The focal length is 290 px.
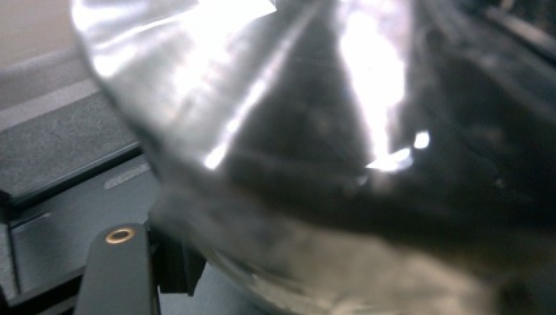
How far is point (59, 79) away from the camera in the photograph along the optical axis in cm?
133.2

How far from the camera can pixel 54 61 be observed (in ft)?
4.56

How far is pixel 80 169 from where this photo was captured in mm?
241

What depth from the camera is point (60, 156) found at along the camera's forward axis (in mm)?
1094

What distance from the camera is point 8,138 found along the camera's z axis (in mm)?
1146

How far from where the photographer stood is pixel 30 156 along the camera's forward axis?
1095 mm

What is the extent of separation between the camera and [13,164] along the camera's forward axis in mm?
1073

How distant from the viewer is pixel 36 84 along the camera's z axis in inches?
51.61
